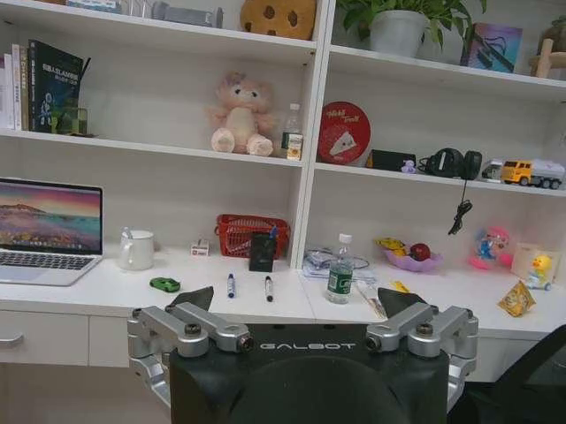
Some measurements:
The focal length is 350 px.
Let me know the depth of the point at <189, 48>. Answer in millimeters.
It's roughly 1122 millimeters from the lens.
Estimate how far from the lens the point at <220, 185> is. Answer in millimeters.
About 1289 millimeters from the camera.
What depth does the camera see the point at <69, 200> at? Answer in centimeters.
96.1 centimeters, roughly.
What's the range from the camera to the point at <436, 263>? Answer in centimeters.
122.4 centimeters or so.
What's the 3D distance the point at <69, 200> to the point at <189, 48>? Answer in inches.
Looks like 23.9 inches.
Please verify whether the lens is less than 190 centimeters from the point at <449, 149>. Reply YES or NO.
YES
